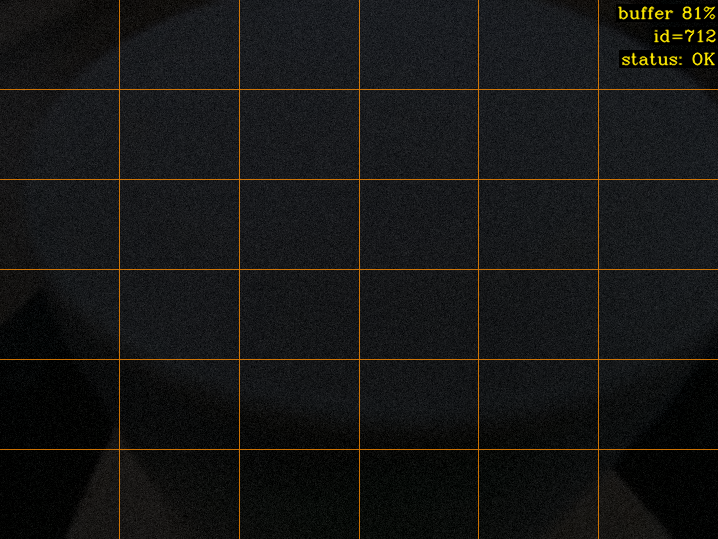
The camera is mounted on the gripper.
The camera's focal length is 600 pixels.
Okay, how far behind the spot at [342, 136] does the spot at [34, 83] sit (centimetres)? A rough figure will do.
30
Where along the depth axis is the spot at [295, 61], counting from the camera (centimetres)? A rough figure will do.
7
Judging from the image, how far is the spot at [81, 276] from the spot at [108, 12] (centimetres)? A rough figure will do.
46
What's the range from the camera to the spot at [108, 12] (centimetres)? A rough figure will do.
43
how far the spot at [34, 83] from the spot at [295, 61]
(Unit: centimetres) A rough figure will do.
37
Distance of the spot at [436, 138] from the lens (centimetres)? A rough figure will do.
6
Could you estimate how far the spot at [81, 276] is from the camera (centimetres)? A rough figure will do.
5
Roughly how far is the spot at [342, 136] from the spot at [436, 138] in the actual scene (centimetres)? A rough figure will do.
1
